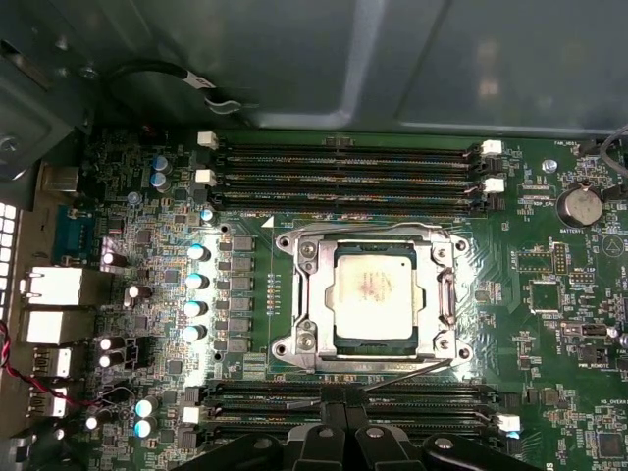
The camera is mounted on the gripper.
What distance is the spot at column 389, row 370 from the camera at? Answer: Looks like 7.7 inches.
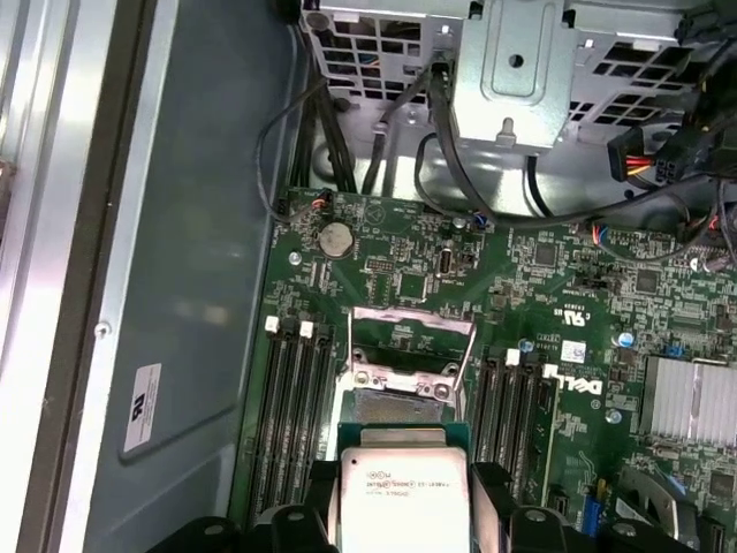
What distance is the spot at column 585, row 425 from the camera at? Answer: Looks like 10.1 inches.
